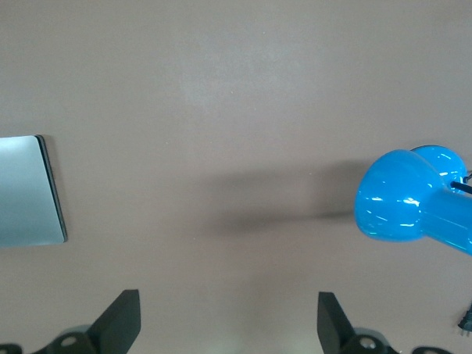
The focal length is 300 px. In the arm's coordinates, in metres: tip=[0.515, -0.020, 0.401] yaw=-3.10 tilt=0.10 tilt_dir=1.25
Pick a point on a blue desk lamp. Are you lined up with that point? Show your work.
Blue desk lamp: at (414, 195)
Spot straight below the gripper: (251, 174)
Error right in the picture ≈ 0.176 m
Error up in the picture ≈ 0.018 m (measured in the arm's xy plane; from this camera angle, the point appears below the landing spot)
Picture right, in the arm's axes = (cos(yaw), sin(yaw)) = (cos(-3.10), sin(-3.10)) = (-0.999, -0.042)
Picture up, in the arm's axes = (-sin(yaw), cos(yaw)) = (0.042, -0.999)
Move = error right × picture right + error up × picture up = 0.176 × (-0.999, -0.042) + 0.018 × (0.042, -0.999) = (-0.175, -0.025) m
Goal = tip + move = (0.515, -0.020) + (-0.175, -0.025) = (0.340, -0.045) m
Length of the move = √((-0.175)² + (-0.025)²) = 0.177 m
Lined up (within 0.02 m)? 0.177 ≥ 0.02, so no
